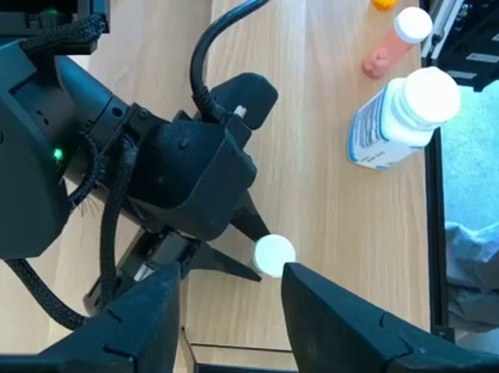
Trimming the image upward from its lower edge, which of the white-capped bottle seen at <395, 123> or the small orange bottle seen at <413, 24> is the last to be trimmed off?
the small orange bottle

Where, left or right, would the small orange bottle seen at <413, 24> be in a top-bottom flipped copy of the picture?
right

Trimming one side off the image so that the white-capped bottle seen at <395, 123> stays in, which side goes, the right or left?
left

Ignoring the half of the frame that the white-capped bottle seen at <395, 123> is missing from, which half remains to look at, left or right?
right

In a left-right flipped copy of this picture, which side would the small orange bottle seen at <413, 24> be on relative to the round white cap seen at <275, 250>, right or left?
left

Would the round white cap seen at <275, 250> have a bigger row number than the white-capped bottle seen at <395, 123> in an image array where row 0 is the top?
yes

